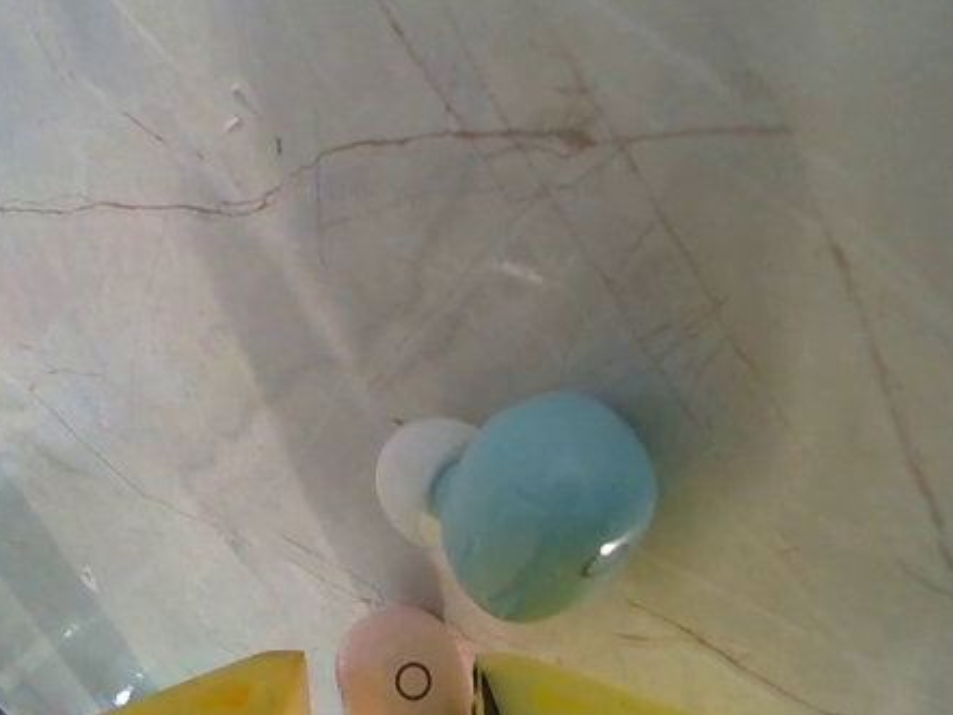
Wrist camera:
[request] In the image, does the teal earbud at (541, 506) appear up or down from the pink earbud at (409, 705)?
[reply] Up.
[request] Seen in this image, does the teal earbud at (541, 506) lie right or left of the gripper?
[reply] Right.
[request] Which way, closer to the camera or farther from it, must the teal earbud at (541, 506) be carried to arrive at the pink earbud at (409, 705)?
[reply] Farther.
